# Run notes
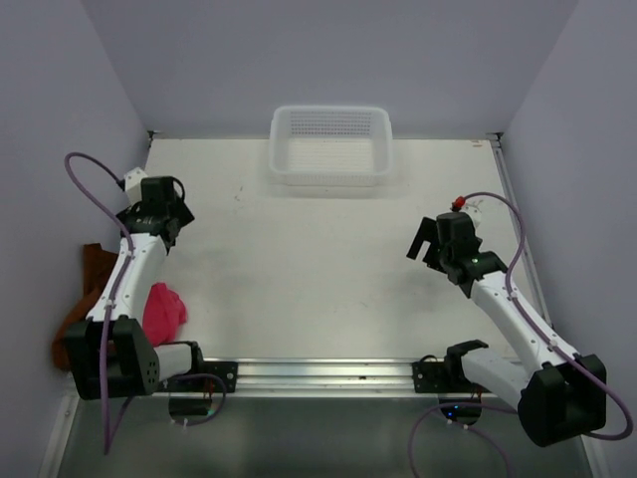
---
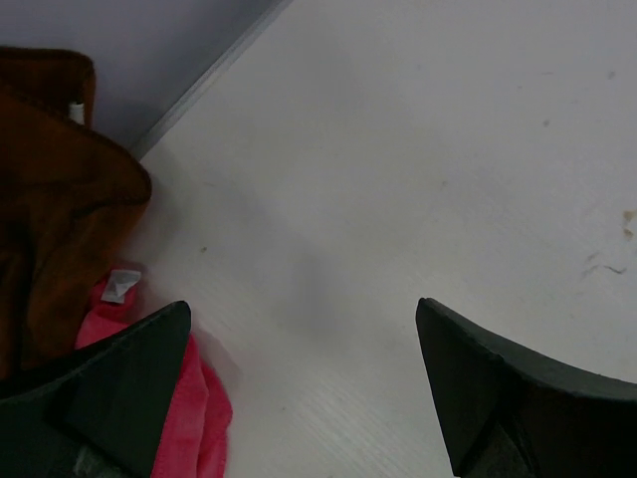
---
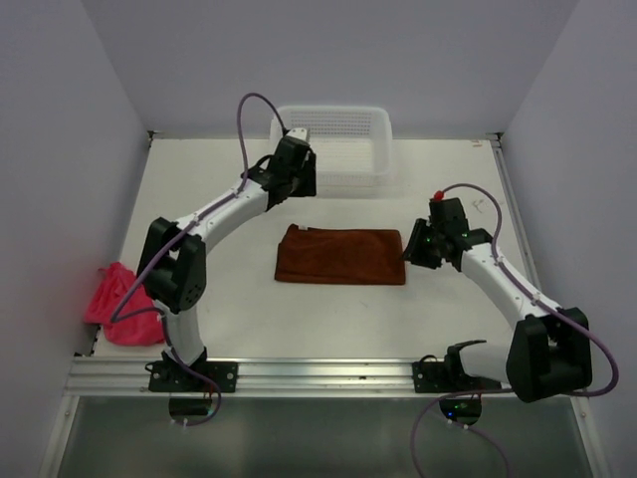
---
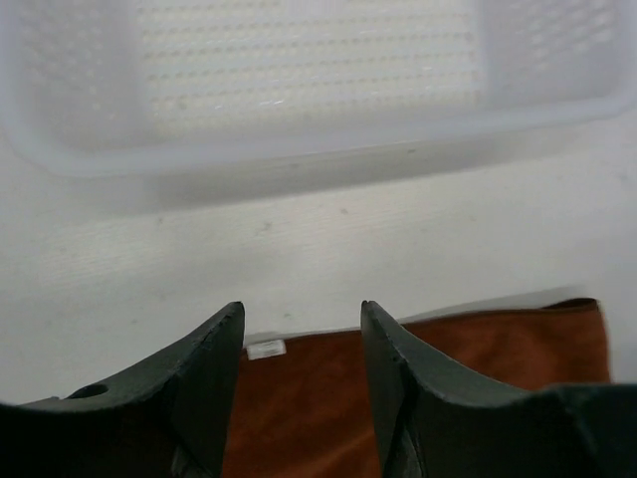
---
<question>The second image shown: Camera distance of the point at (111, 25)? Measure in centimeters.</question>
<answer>23 cm</answer>
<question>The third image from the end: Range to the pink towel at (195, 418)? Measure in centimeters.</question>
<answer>24 cm</answer>
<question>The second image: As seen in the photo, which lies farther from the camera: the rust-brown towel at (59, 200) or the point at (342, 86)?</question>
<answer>the point at (342, 86)</answer>
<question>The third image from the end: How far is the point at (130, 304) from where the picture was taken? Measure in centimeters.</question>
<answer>26 cm</answer>
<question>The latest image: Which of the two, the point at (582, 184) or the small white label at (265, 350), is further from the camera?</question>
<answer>the point at (582, 184)</answer>
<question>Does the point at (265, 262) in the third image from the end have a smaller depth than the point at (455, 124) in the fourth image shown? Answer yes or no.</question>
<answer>no</answer>
